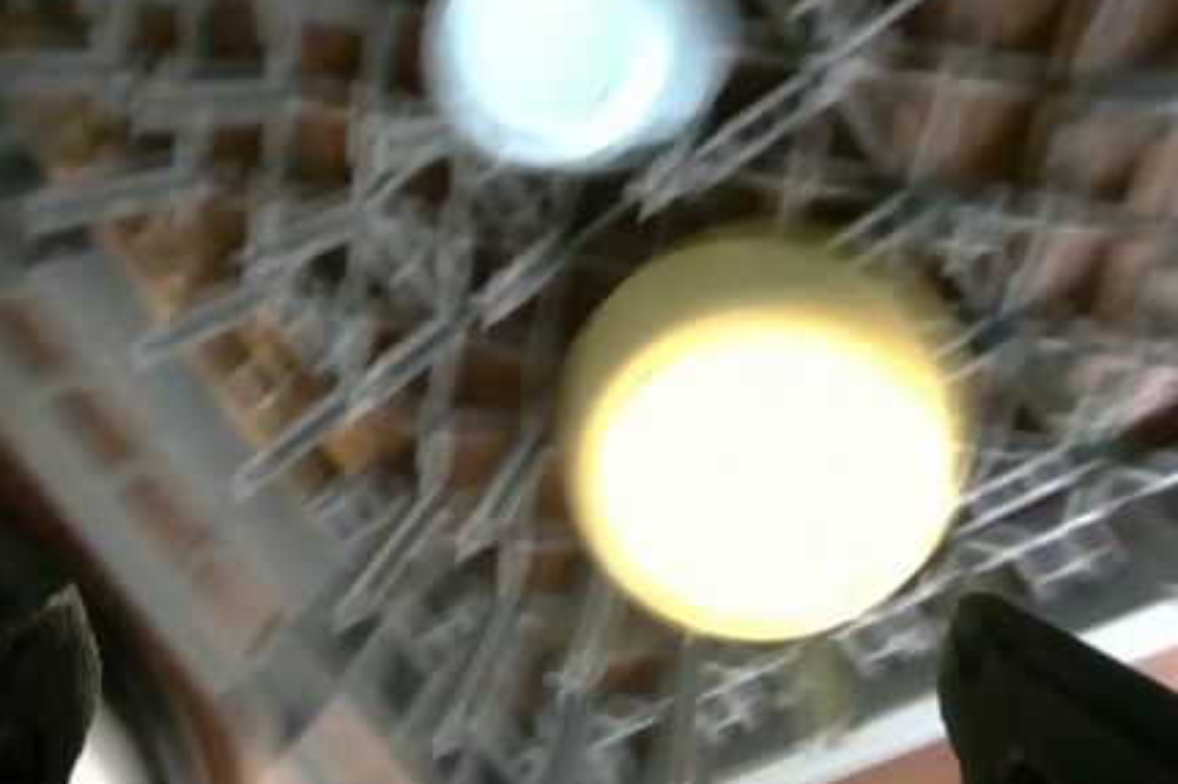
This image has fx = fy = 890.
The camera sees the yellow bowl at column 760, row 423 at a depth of 232 mm.
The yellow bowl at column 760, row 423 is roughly 105 mm across.
